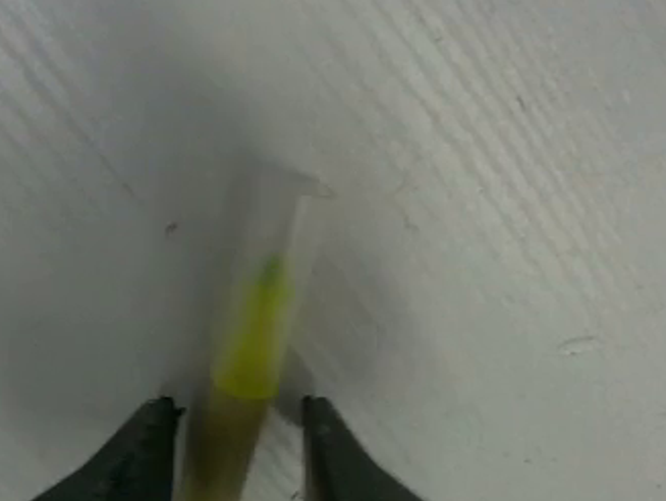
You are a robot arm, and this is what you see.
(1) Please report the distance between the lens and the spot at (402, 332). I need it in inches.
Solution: Roughly 5.8 inches.
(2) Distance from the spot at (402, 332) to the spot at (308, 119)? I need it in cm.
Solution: Roughly 4.3 centimeters.
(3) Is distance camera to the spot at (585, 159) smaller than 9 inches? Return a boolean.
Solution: True
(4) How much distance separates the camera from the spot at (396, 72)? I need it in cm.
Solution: Roughly 13.3 centimeters.
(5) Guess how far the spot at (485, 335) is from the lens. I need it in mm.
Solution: Roughly 150 millimeters.
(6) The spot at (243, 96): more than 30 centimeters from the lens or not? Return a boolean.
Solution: False
